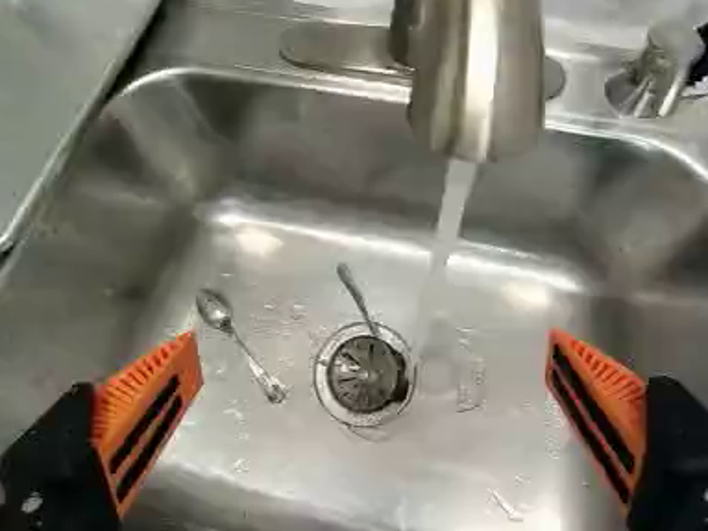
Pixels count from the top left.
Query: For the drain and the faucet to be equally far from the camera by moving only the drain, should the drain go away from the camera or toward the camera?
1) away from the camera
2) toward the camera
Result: 2
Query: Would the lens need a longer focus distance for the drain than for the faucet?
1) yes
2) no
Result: 1
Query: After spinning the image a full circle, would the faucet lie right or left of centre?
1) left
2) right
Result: 2
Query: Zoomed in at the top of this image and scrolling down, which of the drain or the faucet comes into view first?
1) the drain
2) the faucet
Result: 2
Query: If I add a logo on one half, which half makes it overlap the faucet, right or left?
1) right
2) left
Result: 1
